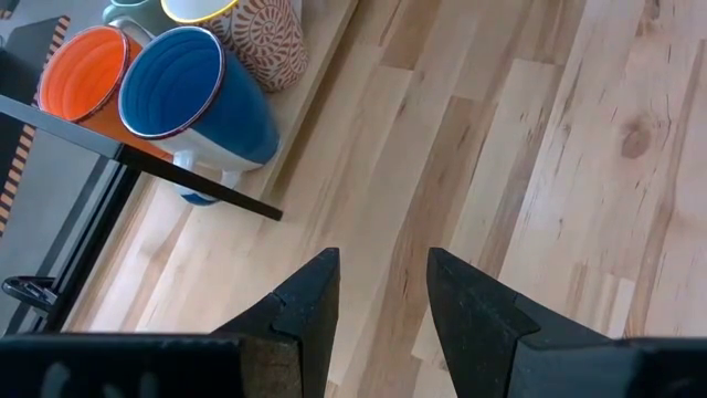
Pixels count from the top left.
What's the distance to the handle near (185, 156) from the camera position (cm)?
approximately 24.9 centimeters

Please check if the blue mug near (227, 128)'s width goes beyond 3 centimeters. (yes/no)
yes

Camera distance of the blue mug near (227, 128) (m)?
approximately 0.248 meters

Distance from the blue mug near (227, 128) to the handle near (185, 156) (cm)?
approximately 3.6 centimeters

